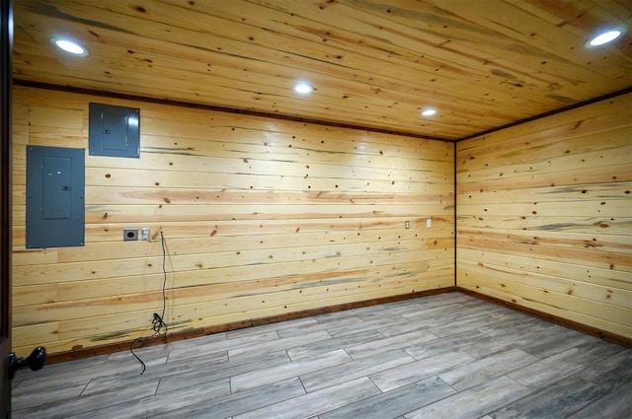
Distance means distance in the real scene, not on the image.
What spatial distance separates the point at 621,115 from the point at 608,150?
33 cm

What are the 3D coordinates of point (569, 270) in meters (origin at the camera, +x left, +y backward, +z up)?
(-2.82, -2.87, -0.68)

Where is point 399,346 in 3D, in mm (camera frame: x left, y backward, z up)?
(-809, -2500, -1331)

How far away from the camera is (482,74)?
2139 mm

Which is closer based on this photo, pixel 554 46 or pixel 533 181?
pixel 554 46

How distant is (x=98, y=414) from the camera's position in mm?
1710

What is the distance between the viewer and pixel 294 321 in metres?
3.07

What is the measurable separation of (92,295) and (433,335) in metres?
3.36

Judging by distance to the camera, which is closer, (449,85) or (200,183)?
(449,85)

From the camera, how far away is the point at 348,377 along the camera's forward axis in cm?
205

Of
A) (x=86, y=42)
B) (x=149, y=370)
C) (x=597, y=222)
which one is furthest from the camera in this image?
(x=597, y=222)

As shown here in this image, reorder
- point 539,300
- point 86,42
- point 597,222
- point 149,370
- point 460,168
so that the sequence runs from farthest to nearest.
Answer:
point 460,168 → point 539,300 → point 597,222 → point 149,370 → point 86,42

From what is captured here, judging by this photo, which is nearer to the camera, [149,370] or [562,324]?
[149,370]

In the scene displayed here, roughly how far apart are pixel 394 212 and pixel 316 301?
1.64m

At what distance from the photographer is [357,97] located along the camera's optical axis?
8.46 feet

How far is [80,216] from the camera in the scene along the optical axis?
7.70 ft

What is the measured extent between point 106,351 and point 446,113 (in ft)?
14.2

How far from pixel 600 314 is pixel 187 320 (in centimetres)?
426

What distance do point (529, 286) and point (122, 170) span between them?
4784 millimetres

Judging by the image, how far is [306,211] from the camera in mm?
3191

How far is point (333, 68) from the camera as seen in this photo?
6.73 ft

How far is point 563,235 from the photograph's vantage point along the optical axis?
9.55ft

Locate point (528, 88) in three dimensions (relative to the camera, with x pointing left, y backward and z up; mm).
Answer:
(-1990, -2410, 1136)
